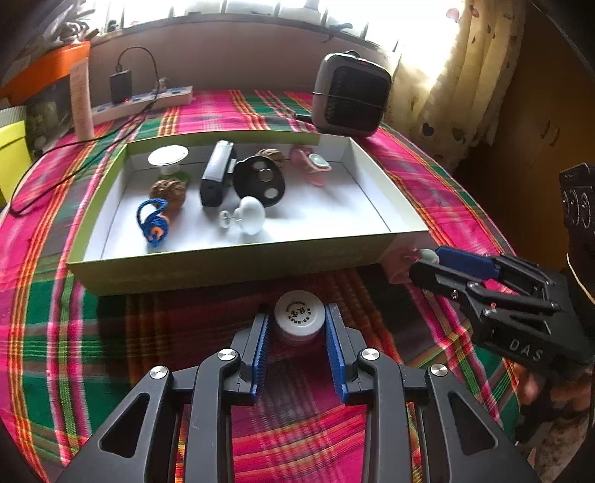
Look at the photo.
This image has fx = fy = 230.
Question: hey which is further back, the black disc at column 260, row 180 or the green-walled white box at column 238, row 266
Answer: The black disc.

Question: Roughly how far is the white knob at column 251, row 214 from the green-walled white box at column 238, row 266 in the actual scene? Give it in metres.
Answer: About 0.041 metres.

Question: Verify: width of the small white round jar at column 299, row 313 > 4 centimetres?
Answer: No.

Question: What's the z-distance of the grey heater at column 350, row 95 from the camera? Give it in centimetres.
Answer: About 27.2 centimetres.

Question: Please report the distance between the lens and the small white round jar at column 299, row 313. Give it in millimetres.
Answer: About 113 millimetres.

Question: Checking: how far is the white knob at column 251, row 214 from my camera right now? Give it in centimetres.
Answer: About 14.6 centimetres.

